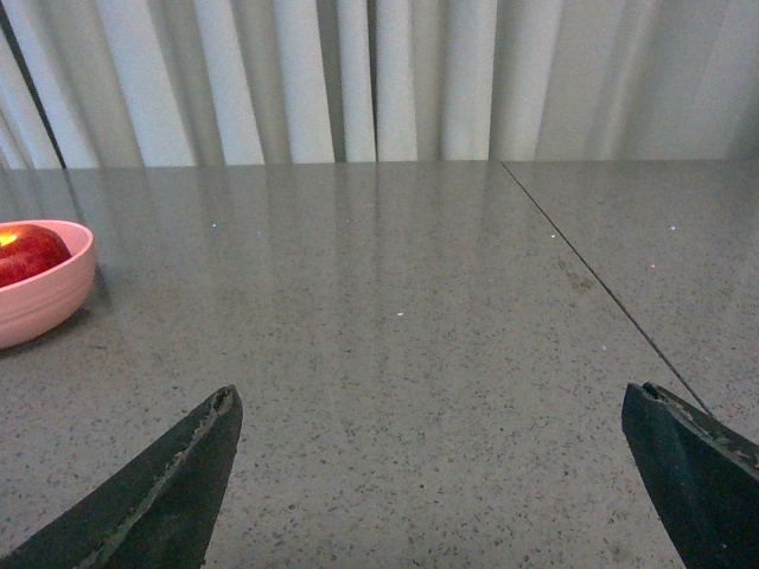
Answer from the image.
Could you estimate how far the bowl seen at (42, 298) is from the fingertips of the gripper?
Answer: 29.9cm.
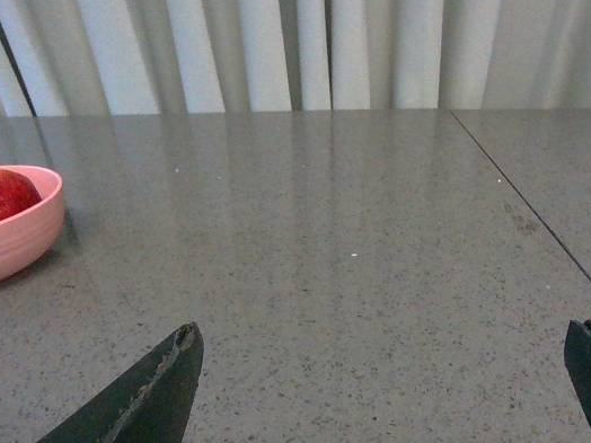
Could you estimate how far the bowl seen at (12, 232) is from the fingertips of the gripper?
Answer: 29.6cm.
